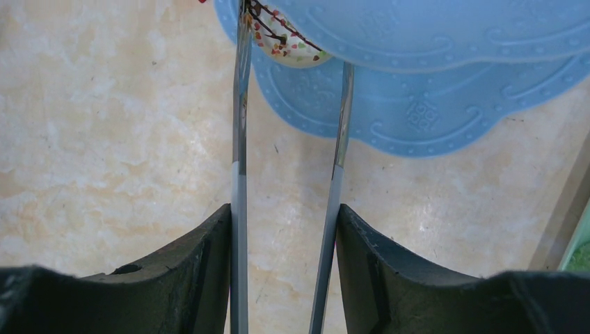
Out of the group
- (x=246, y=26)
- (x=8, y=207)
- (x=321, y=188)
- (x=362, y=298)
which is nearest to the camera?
(x=362, y=298)

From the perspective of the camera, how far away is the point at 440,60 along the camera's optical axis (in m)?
0.106

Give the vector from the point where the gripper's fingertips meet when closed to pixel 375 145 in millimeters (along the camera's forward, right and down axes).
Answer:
(59, 59, -37)

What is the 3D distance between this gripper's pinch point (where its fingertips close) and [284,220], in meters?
0.097

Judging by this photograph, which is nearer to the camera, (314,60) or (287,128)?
(314,60)

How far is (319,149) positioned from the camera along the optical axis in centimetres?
23.3

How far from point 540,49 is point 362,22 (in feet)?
0.200

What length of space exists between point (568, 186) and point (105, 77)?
0.371 meters

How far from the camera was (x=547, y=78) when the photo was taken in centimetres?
18.3

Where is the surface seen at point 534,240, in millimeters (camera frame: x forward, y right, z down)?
(209, 168, 50)

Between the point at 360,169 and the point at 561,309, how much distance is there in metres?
0.198

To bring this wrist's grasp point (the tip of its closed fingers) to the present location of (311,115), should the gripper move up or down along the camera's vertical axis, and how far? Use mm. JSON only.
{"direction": "up", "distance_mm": 59}

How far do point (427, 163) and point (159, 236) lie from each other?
0.232 m

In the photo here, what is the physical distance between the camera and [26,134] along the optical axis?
286 mm

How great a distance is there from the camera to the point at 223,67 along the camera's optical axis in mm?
242

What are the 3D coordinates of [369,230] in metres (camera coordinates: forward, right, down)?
(0.110, 0.027, 0.023)

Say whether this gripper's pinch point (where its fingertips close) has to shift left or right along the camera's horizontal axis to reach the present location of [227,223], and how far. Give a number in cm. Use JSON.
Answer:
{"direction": "left", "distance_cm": 2.4}

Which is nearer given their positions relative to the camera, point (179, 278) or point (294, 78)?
point (179, 278)

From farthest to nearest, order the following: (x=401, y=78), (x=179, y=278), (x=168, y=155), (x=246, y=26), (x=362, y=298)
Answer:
(x=168, y=155), (x=401, y=78), (x=246, y=26), (x=362, y=298), (x=179, y=278)

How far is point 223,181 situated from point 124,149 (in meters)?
0.098

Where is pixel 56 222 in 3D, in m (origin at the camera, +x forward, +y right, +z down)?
(0.288, -0.231, 0.052)

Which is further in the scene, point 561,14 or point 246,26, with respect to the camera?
point 246,26

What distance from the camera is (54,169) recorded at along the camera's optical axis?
283 mm

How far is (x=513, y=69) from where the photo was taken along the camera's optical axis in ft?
0.638

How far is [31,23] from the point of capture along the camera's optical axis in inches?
10.78

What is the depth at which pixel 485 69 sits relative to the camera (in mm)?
201

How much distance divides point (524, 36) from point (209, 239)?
12.8cm
